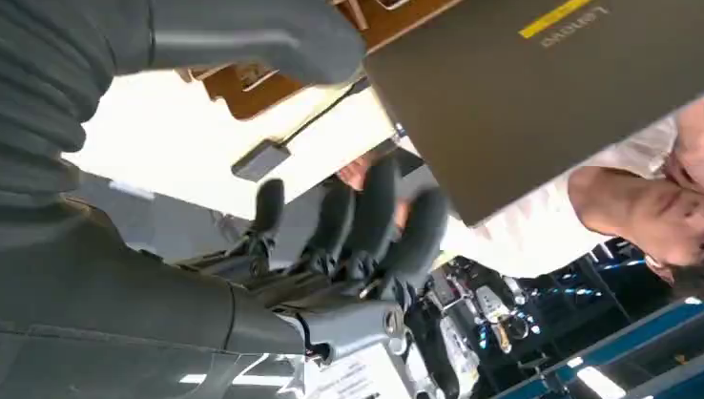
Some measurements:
From the viewpoint of this shot, is point (419,61) under 20 centimetres away? True or false?
false

Depth to point (507,115), please. A rough figure will do.
Estimated at 36 centimetres.

Next, the distance between point (686,262) and point (197,135). A rough figure will do.
Looks like 75 centimetres.

Work out which of point (197,135) and point (440,339) is closer to the camera.
The closer one is point (197,135).

Compare the depth of point (218,84) and point (686,262). Which is farther?
Point (686,262) is further away.

Looking at this photo, what's the depth of point (368,1)? A rough figure will do.
I'd say 26 centimetres.

what is distance between point (218,84) and point (507,115)
A rough figure will do.
Just about 24 centimetres.

